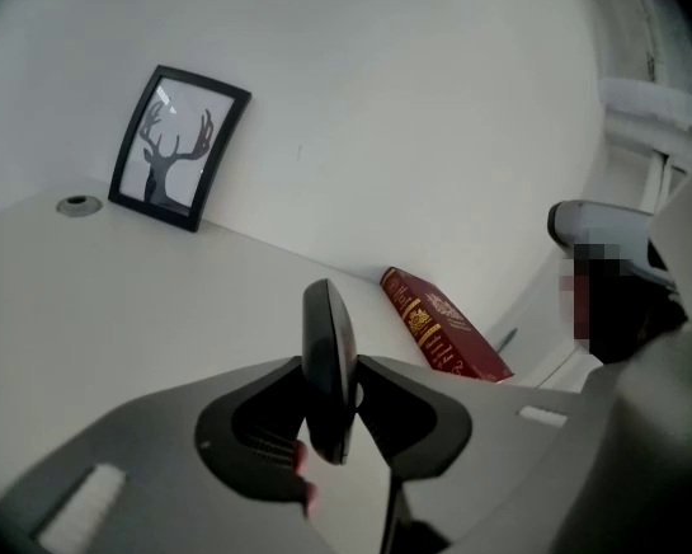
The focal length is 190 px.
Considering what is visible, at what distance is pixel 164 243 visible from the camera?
176 mm

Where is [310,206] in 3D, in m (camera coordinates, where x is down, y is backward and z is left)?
(-0.114, -0.293, 0.057)

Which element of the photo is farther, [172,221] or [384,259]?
[384,259]

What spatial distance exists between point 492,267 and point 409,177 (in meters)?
0.442

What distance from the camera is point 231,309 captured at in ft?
0.576

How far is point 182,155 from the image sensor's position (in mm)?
173

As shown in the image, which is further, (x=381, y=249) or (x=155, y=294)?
(x=381, y=249)

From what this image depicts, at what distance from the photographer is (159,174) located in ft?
0.557

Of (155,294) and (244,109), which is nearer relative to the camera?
(155,294)

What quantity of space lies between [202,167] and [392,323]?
1.227 feet

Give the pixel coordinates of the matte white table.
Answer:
(76, 305)

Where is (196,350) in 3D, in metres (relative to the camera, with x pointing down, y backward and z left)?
(0.062, -0.125, 0.119)

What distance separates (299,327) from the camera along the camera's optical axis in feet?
0.689

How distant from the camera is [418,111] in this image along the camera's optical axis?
24.4 cm

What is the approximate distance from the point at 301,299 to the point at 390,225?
218 mm

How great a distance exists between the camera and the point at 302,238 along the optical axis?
12.62 inches

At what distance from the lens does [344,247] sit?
35.3cm

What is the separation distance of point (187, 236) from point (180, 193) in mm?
62
